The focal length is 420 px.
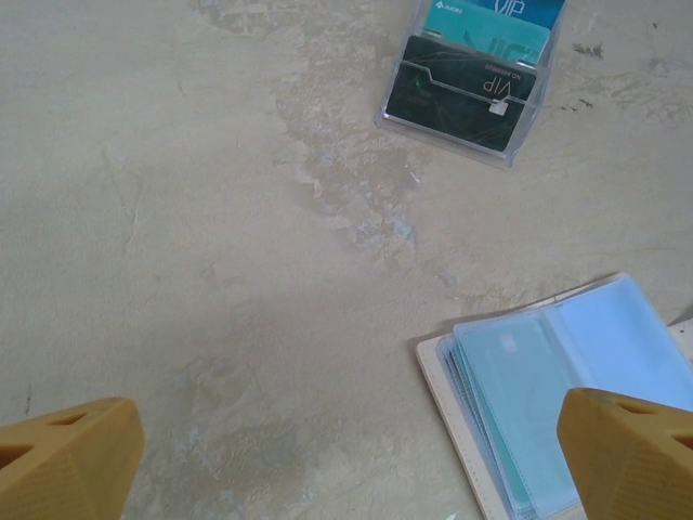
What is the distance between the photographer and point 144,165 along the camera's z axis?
0.907 ft

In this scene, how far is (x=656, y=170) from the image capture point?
0.331 m

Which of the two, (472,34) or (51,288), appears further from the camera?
(472,34)

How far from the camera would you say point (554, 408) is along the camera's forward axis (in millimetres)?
226

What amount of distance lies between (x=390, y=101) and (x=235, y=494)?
0.864 feet

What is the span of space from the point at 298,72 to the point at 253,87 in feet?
0.127

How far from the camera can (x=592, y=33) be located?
40.4cm

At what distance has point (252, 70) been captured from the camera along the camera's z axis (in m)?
0.327

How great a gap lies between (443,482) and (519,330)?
93 mm

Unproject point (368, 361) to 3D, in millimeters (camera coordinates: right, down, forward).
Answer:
(15, 58, 235)

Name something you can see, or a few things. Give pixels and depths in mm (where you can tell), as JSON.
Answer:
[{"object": "card holder", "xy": [563, 379], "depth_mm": 234}, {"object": "clear stand", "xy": [466, 65]}]

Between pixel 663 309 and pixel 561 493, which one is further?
pixel 663 309

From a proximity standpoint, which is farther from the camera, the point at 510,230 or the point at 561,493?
the point at 510,230

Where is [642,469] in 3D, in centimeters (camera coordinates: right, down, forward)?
(4.8, 3.4, 6.7)

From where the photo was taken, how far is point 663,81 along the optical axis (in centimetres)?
38.3

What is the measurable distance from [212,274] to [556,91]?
32.1cm

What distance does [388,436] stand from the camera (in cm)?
21.9

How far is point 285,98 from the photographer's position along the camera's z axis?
31.8cm
